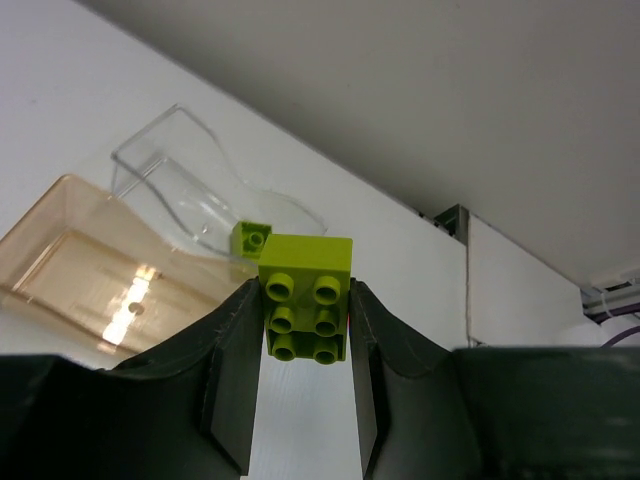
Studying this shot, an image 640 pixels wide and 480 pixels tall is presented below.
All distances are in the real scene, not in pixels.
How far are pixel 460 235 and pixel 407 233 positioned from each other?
0.367 ft

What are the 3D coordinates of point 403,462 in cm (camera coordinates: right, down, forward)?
(1.3, 3.5, 6.2)

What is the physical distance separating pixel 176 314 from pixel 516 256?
0.522 meters

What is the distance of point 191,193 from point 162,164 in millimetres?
36

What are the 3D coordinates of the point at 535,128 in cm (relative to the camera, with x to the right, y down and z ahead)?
(24.2, -12.8, 44.4)

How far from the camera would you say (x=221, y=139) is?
1.315 ft

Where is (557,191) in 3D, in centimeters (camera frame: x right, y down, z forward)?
(30.9, -6.5, 51.4)

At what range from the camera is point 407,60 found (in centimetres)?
40.5

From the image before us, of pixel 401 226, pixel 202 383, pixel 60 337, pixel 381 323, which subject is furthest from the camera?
pixel 401 226

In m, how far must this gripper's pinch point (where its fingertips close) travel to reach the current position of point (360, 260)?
0.292

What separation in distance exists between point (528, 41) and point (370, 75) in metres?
0.155

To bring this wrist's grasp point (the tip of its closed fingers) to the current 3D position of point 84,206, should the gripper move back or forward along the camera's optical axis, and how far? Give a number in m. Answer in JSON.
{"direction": "forward", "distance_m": 0.120}

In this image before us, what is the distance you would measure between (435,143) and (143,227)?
0.351 m

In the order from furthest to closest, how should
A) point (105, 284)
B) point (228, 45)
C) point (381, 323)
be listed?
point (228, 45) > point (105, 284) > point (381, 323)

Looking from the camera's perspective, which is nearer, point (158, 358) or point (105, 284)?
point (158, 358)

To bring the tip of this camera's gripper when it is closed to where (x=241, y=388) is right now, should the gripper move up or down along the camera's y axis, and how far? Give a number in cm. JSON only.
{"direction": "down", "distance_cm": 2.1}

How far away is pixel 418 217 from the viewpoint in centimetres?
52.9

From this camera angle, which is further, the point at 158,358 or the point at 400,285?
the point at 400,285

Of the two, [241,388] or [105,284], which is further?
[105,284]

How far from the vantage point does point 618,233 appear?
1.820ft

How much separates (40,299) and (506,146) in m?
0.487

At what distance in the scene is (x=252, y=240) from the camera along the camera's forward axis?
1.157ft

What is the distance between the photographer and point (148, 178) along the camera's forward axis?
34.0 cm

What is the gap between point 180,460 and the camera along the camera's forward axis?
0.066 metres

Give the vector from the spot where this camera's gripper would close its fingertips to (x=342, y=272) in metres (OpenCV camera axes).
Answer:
(0.013, -0.008, -0.017)

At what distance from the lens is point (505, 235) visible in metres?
0.609

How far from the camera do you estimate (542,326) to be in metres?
0.576
